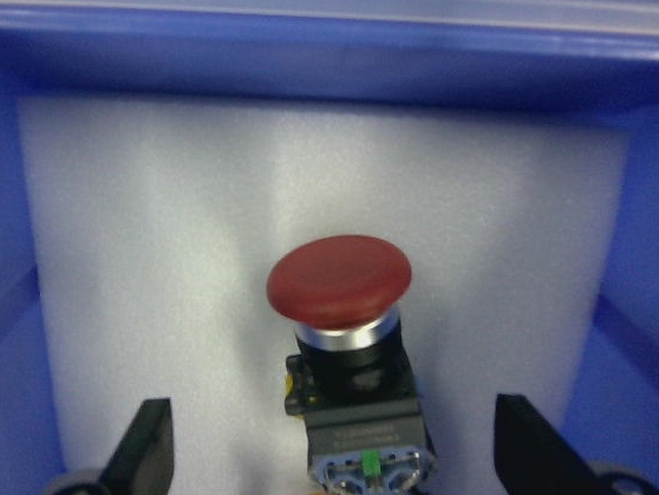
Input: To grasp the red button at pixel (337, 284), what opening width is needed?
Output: Approximately 3.9 cm
